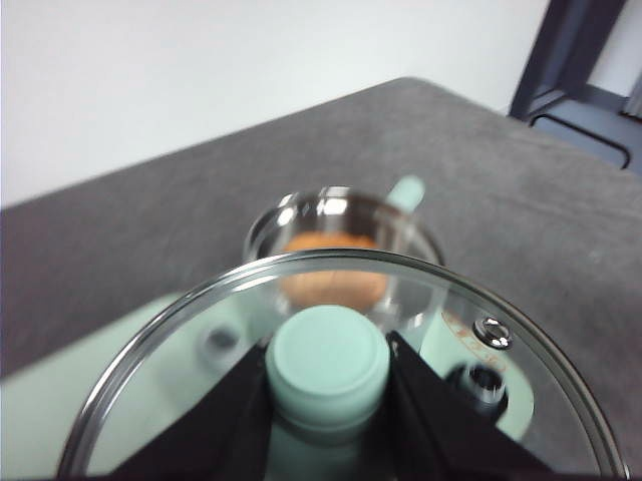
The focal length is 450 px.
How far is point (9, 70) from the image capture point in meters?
0.48

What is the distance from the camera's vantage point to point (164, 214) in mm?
577

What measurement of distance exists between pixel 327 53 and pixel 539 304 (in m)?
0.55

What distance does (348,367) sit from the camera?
10.4 cm

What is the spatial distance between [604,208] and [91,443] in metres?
0.75

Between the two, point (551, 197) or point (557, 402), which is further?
point (551, 197)

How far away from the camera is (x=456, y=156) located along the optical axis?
0.77 meters

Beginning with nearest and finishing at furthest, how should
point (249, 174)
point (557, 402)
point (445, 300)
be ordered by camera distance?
point (557, 402) < point (445, 300) < point (249, 174)

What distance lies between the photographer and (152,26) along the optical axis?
0.57 meters

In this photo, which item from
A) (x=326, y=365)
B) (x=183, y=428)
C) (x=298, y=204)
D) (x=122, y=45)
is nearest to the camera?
(x=183, y=428)

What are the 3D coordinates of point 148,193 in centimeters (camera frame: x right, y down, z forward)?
(-23.8, -6.3, 60.6)

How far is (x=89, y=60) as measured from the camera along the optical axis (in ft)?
1.76

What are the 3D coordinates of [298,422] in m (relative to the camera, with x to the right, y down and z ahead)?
(-0.007, 0.041, 0.103)

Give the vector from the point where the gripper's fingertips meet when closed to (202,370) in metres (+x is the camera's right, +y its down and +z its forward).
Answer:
(-0.047, 0.018, 0.044)

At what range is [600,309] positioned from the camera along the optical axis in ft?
1.76

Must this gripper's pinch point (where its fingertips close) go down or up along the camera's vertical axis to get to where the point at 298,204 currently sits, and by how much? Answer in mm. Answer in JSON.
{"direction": "up", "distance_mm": 61}

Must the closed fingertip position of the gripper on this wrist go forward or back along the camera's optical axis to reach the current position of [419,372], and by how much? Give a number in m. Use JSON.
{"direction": "back", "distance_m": 0.026}

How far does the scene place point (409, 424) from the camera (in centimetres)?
9.1

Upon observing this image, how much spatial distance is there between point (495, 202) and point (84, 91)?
22.41 inches

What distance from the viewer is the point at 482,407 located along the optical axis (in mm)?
349

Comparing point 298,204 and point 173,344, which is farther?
point 298,204

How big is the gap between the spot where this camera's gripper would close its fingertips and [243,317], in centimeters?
6.6

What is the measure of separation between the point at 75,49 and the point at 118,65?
0.05 metres

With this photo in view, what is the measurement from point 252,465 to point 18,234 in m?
0.55

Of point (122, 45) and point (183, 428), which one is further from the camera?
point (122, 45)

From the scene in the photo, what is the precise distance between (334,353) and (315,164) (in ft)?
2.01

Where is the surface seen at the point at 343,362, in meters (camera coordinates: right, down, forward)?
(0.003, 0.028, 0.105)
